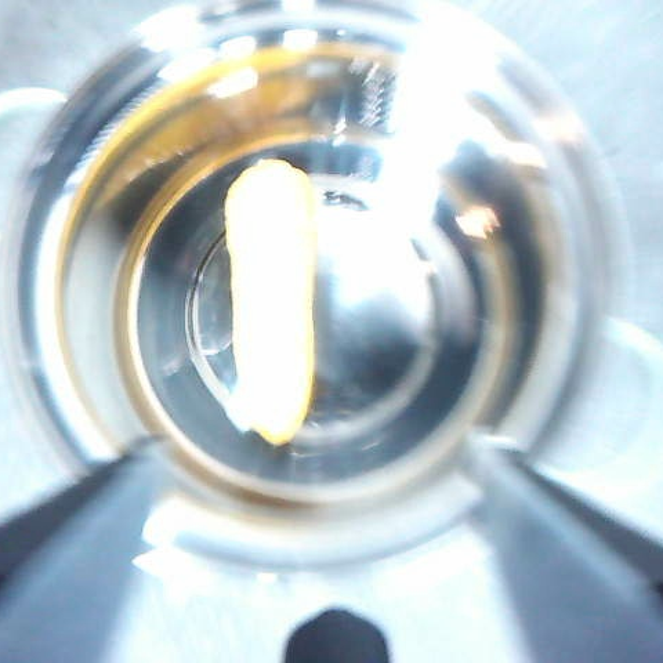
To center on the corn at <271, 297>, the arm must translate left.
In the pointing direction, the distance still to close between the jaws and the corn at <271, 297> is 7.1 inches.
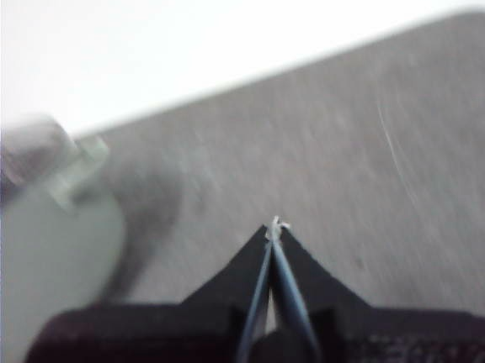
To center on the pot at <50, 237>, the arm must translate left.
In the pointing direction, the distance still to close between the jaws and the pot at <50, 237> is 6.0 inches.
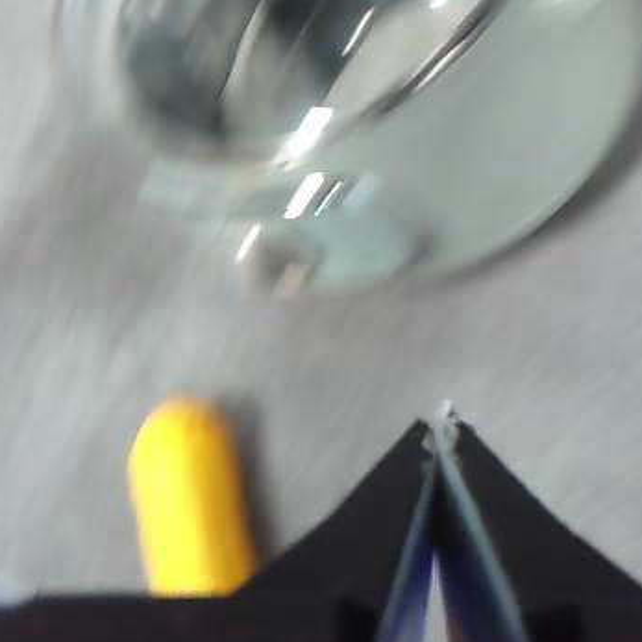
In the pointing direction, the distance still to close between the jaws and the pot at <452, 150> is 8.0 inches.
